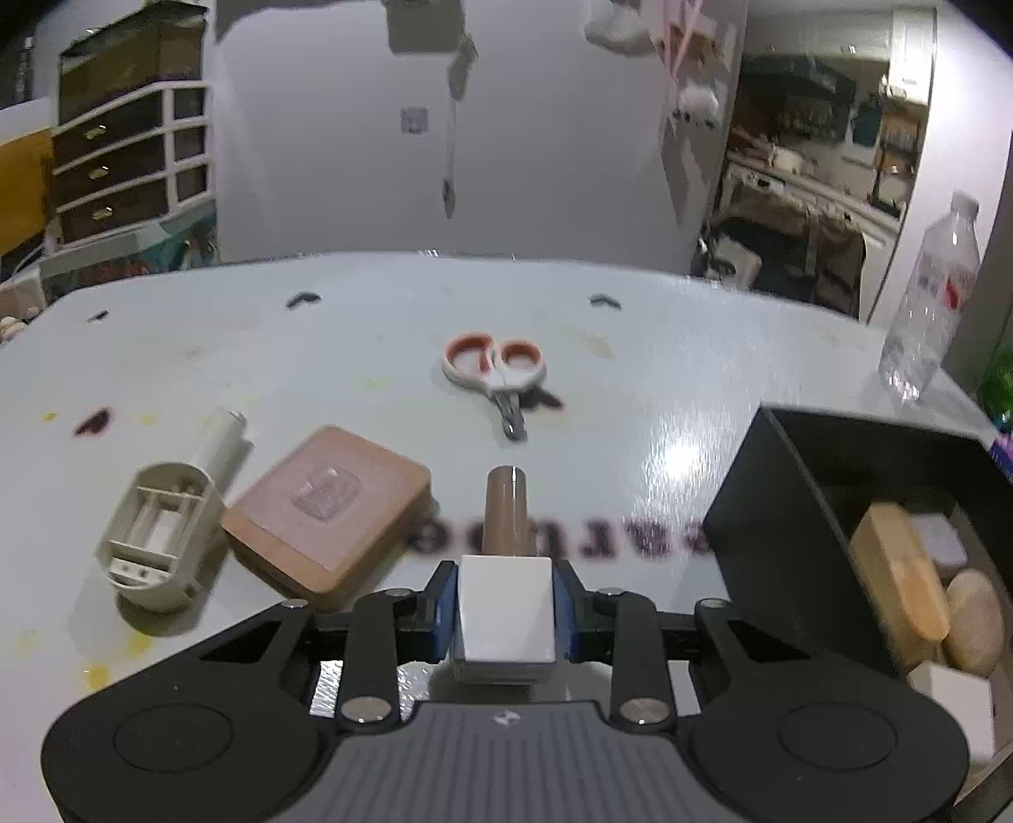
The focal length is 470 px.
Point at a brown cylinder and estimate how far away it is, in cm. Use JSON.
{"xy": [508, 530], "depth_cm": 15.6}
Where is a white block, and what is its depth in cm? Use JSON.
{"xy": [504, 641], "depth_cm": 11.8}
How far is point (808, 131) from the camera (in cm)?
195.4
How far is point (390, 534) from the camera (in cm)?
17.9
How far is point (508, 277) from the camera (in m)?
0.410
